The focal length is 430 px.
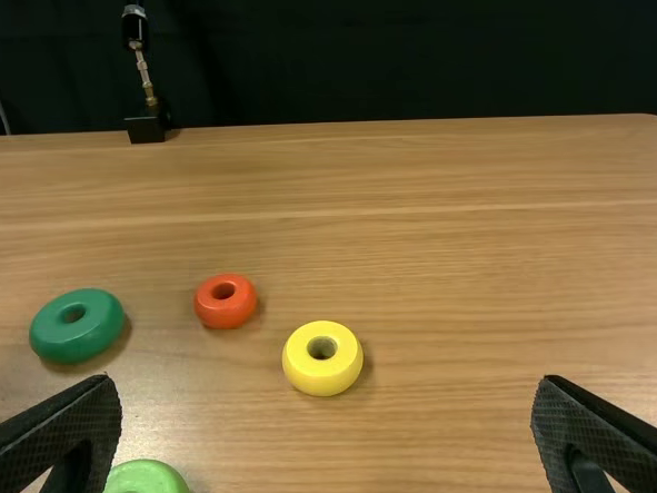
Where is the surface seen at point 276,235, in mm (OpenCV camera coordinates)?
(-47, -10, 390)

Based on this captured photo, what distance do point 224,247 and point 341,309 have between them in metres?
0.127

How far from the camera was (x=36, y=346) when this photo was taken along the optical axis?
0.276 m

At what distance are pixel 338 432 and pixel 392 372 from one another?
52 mm

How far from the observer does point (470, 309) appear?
1.017 ft

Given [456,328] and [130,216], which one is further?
[130,216]

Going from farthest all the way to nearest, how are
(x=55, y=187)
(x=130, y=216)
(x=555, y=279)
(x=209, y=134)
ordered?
(x=209, y=134) → (x=55, y=187) → (x=130, y=216) → (x=555, y=279)

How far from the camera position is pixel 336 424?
9.56 inches

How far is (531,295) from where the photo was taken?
320 millimetres

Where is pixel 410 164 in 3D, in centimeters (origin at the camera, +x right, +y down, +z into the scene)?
(9.3, -9.4, 49.1)

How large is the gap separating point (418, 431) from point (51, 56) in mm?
681

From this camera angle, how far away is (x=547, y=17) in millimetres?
576

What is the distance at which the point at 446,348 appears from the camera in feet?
0.928

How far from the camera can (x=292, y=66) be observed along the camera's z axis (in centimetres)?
61.6

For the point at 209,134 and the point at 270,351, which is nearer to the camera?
the point at 270,351

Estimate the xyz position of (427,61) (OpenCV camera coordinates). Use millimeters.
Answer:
(141, -263, 610)

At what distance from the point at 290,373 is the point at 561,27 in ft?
1.978

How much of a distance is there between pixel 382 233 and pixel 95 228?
0.272 metres

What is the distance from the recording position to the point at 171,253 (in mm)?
373

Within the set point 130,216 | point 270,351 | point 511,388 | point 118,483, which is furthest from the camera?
point 130,216

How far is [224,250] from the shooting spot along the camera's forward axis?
37.3 cm

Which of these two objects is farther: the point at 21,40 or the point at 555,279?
the point at 21,40

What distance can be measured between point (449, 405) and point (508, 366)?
50mm
